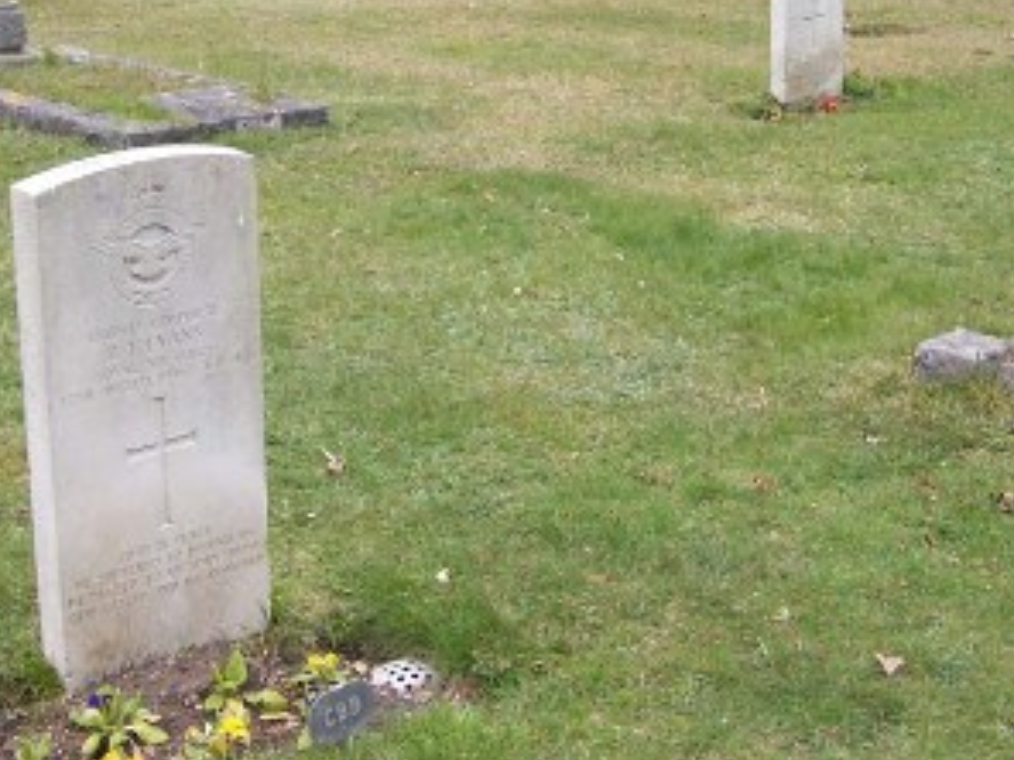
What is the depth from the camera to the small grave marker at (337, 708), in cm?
407.4
